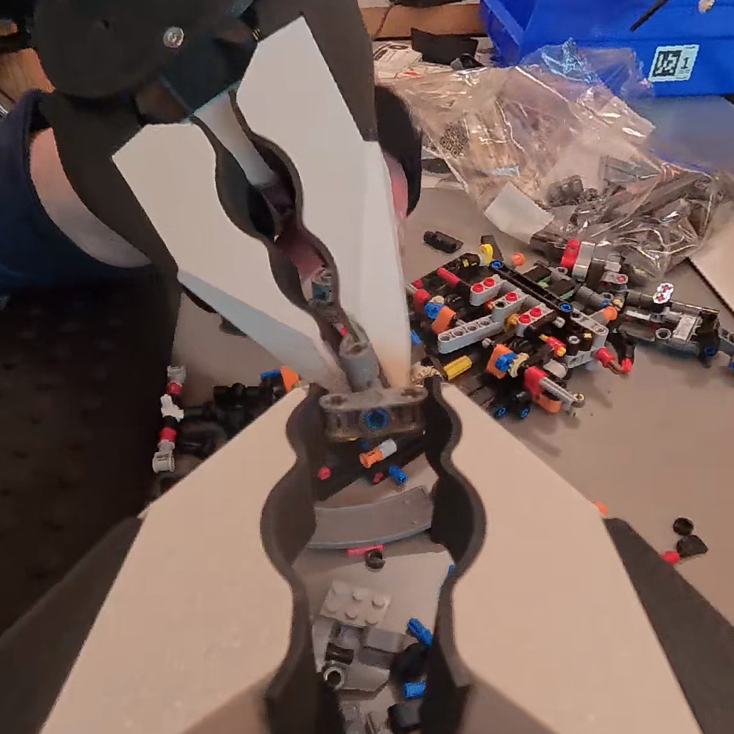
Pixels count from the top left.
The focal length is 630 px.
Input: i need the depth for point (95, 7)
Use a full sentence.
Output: The distance from the camera to point (95, 7) is 0.189 m.
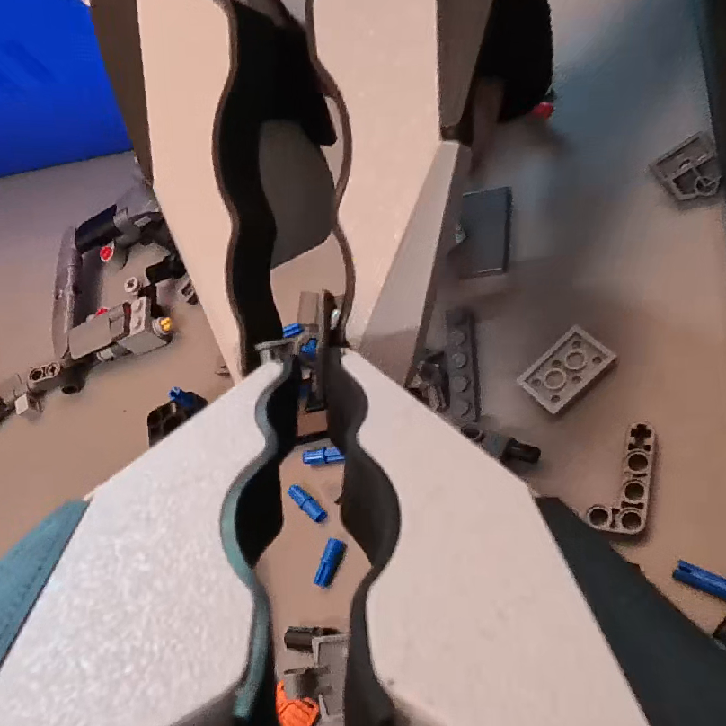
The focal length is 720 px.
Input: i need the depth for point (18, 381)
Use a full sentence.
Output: The distance from the camera to point (18, 381) is 0.318 m.
